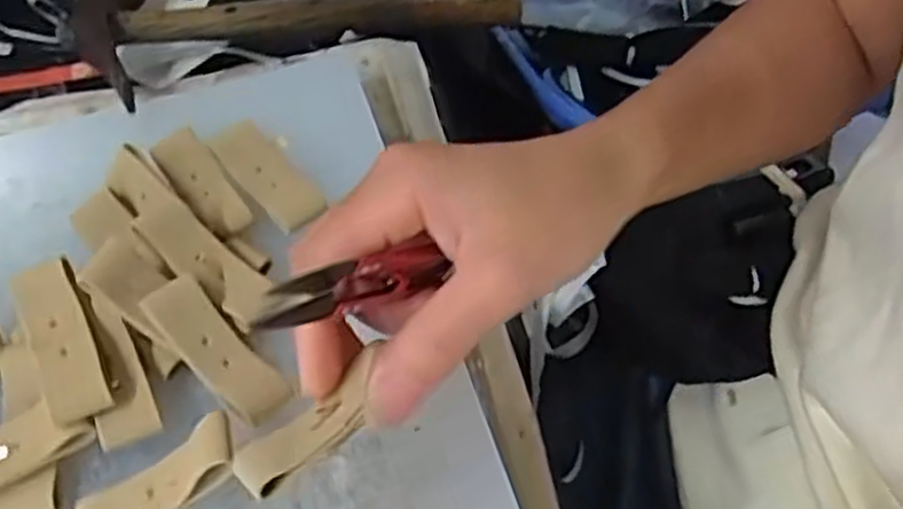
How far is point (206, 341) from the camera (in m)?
0.304
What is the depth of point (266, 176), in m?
0.361
